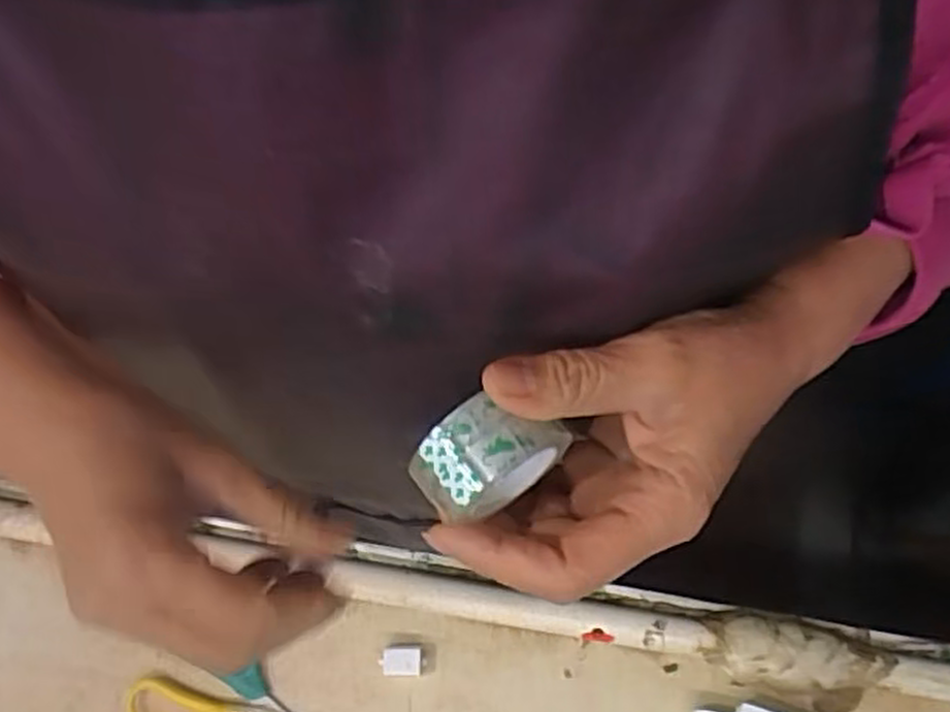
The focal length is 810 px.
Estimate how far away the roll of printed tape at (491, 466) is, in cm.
26.2
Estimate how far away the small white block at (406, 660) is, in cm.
53.9
